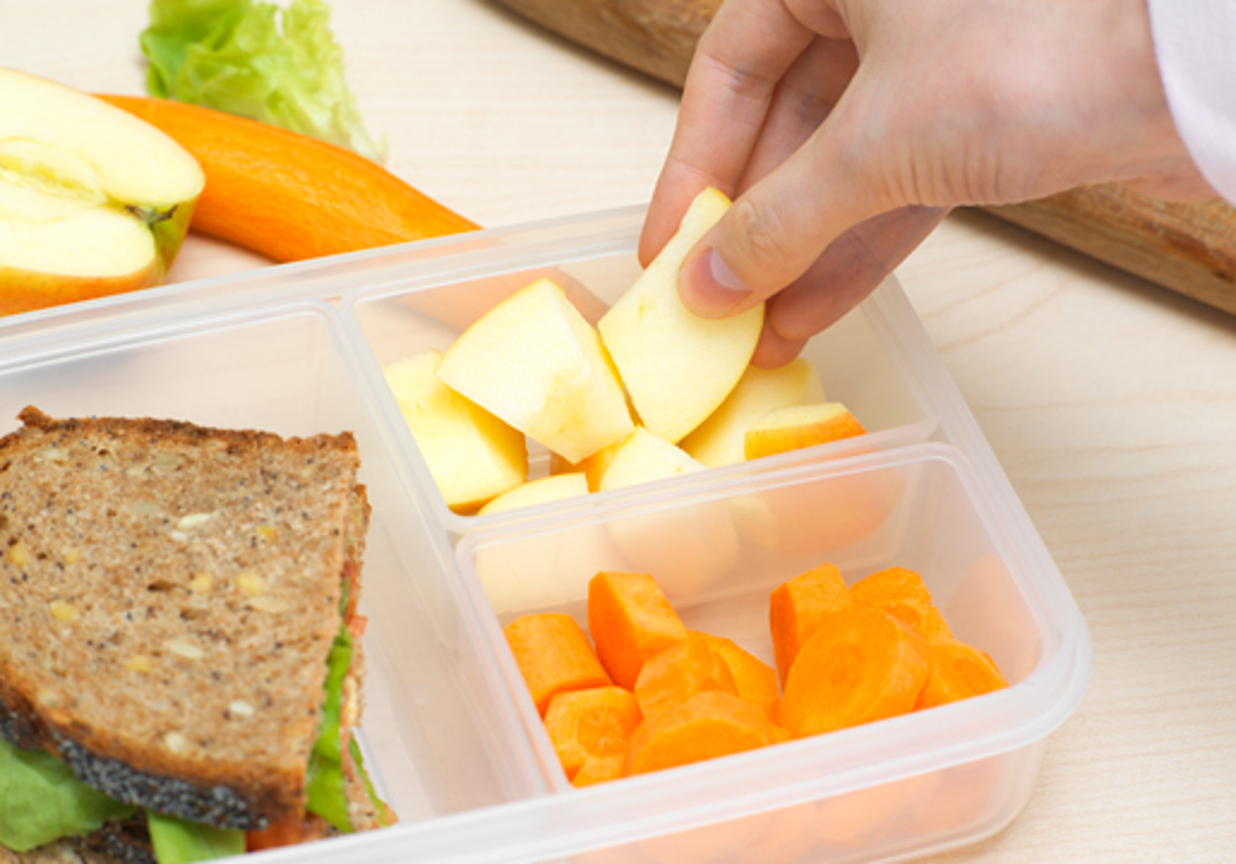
How broad is the whole carrot? Answer: It measures about 0.032 m.
Looking at the picture, what's the actual width of the yellow apple slice at pixel (678, 337)? Answer: I'd put it at 0.035 m.
Can u tell how long the carrot chunk at pixel (853, 675) is Answer: About 0.033 m, I think.
Of the carrot chunk at pixel (853, 675) and the whole carrot, which has the smaller depth? Answer: the carrot chunk
The whole carrot at pixel (291, 188) is how far from the clear plastic compartment at pixel (594, 294)? Answer: The distance is about 0.086 m.
What would the yellow apple slice at pixel (678, 337) measure tip to tip? Answer: Around 0.057 m long.
Give me the longest visible dimension of the clear plastic compartment at pixel (594, 294). Answer: It measures roughly 0.143 m.
